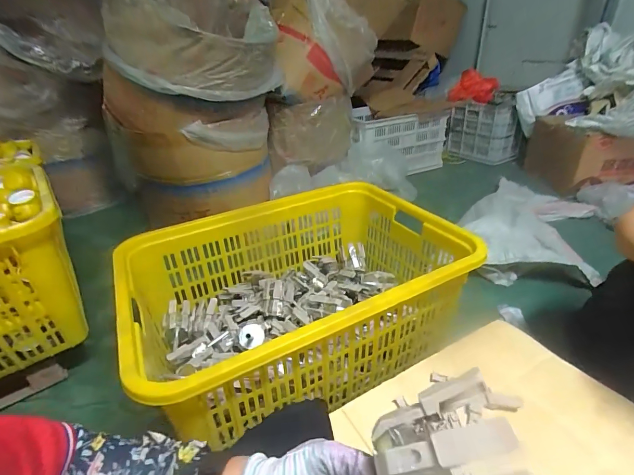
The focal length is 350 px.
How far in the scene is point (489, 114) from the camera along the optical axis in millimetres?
2284

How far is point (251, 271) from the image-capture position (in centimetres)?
109.1

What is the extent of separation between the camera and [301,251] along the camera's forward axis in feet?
3.926

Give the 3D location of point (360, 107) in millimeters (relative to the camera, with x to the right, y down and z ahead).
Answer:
(287, -860, 2293)

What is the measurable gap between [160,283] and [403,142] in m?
1.709

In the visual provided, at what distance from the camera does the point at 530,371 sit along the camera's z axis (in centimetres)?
65.6

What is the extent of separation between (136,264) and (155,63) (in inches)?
25.64

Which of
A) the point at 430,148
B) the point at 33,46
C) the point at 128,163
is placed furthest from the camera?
the point at 430,148

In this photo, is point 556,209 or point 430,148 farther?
point 430,148

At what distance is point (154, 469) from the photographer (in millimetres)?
297

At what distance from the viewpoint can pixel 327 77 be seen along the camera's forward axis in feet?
5.317

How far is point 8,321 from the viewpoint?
2.646ft

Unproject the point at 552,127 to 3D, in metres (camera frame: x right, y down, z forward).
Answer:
(1.362, -0.637, 2.012)

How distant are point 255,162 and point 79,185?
99.1cm

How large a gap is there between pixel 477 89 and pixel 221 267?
2.047 m

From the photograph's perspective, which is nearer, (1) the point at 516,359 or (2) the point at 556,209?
(1) the point at 516,359

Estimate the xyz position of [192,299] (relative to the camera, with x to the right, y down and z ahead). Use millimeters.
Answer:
(-379, 189, 1057)

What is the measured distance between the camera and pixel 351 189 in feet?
3.931

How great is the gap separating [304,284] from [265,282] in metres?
0.143

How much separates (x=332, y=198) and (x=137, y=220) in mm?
1256

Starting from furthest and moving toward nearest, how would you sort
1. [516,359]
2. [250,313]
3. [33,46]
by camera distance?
[33,46] > [250,313] > [516,359]

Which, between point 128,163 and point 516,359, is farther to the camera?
point 128,163

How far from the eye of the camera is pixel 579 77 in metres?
2.065
